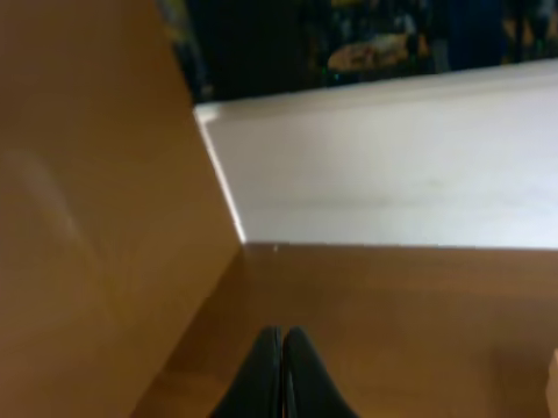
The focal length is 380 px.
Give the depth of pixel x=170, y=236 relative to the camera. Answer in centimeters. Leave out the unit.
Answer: 80.1
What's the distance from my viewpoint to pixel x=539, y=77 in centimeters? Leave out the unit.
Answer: 63.7
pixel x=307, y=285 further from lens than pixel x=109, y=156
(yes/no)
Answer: Yes.
